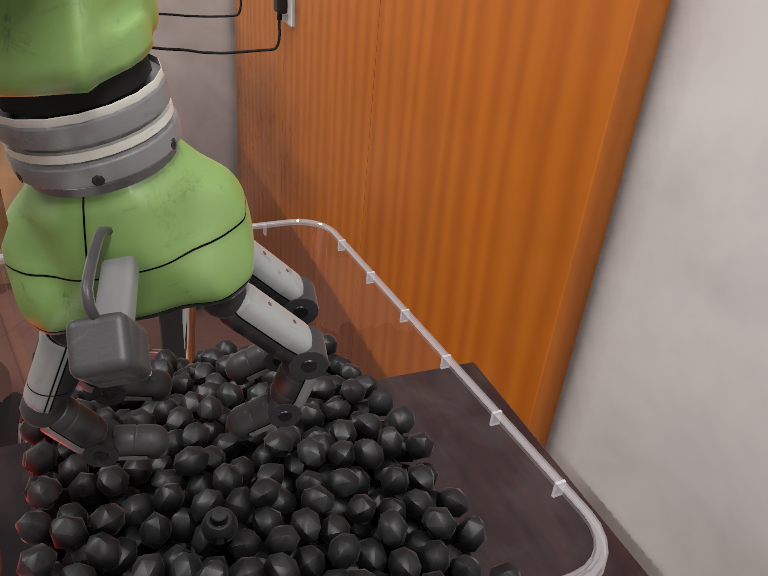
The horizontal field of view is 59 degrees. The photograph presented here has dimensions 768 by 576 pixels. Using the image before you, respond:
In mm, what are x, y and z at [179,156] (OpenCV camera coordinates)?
(-76, -49, 252)

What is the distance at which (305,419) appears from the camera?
456mm

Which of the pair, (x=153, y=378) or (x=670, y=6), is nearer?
(x=153, y=378)

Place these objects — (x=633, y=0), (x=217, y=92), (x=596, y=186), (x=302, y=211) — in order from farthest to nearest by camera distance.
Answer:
(x=217, y=92), (x=302, y=211), (x=596, y=186), (x=633, y=0)

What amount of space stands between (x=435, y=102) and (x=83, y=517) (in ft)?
2.26

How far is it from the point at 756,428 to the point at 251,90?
1.66 metres

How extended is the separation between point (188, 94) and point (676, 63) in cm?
175.1

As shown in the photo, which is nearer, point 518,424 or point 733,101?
point 733,101

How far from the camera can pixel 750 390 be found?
0.54 metres

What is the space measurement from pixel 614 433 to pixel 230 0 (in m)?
1.74

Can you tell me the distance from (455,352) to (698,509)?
0.39 meters

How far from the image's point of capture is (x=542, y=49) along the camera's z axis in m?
0.68

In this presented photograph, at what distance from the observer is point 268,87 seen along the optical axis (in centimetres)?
172.7

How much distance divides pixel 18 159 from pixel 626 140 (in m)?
0.54

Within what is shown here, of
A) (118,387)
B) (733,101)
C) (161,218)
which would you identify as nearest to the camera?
(161,218)

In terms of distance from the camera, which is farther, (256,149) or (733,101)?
(256,149)

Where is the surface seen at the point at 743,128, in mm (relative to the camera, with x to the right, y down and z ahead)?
(274, -122, 521)

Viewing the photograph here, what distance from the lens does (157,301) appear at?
0.26 m

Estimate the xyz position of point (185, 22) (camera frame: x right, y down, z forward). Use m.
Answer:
(-0.569, -0.761, 1.958)

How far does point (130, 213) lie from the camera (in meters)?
0.24

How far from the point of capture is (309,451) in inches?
16.30

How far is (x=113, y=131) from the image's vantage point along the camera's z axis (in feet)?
0.72

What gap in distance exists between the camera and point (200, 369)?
1.689 ft
